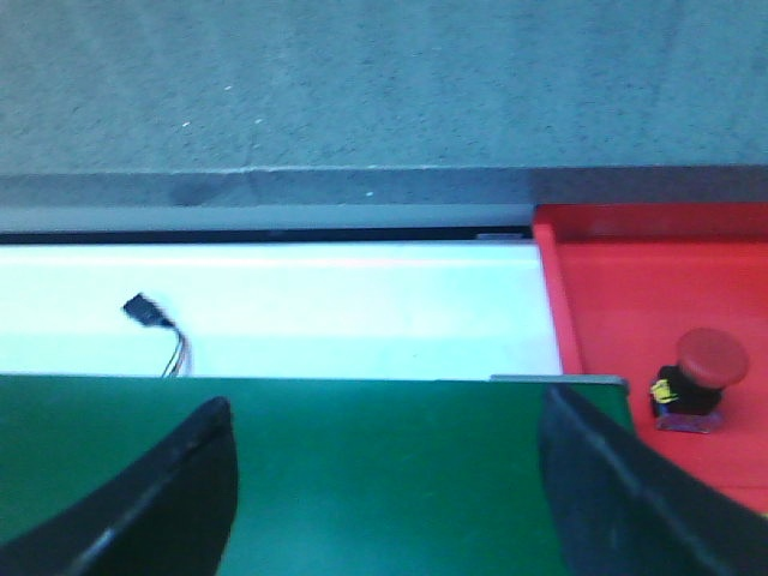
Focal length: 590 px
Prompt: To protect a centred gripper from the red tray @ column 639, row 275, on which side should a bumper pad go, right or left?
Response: right

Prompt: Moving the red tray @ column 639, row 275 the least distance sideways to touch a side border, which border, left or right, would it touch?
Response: right

